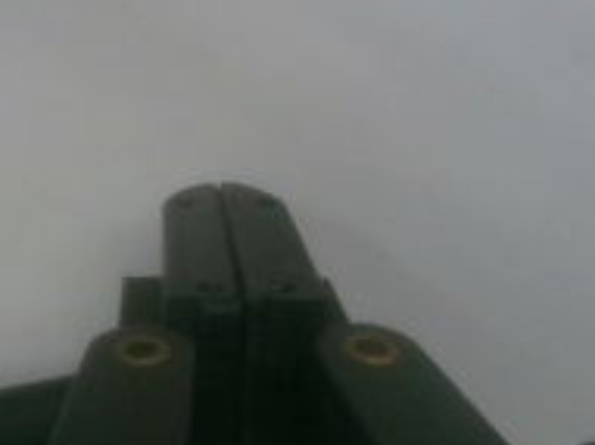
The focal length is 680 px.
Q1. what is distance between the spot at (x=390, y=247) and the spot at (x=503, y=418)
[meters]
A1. 0.032

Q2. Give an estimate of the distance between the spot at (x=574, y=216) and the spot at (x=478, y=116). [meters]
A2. 0.024

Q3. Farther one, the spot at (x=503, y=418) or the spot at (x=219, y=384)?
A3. spot at (x=503, y=418)

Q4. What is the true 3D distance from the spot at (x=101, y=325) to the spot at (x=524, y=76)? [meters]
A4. 0.095

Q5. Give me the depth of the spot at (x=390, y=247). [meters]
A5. 0.124

